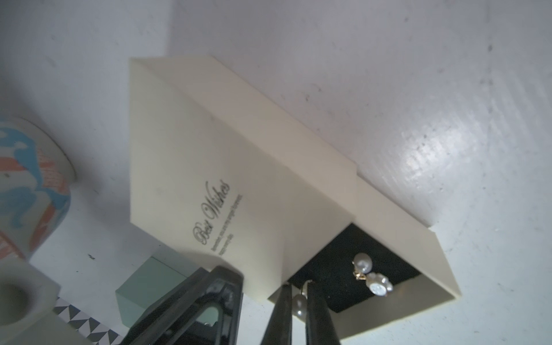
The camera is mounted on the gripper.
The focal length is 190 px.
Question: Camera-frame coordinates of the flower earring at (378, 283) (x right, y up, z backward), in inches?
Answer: [1.9, -1.9, -3.6]

